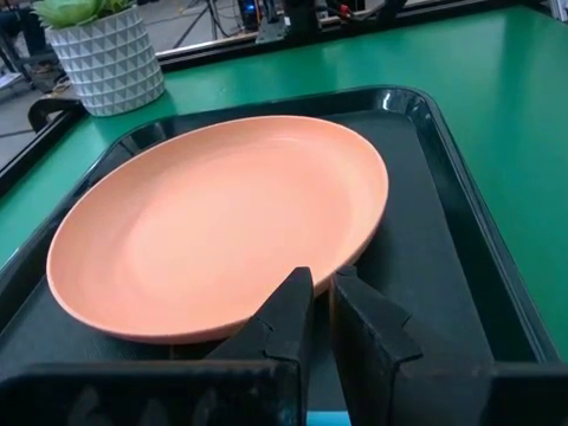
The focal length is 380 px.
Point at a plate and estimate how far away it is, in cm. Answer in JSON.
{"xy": [223, 225], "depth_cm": 33.3}
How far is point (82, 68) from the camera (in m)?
0.589
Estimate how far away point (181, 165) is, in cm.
38.4
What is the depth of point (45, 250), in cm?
33.6
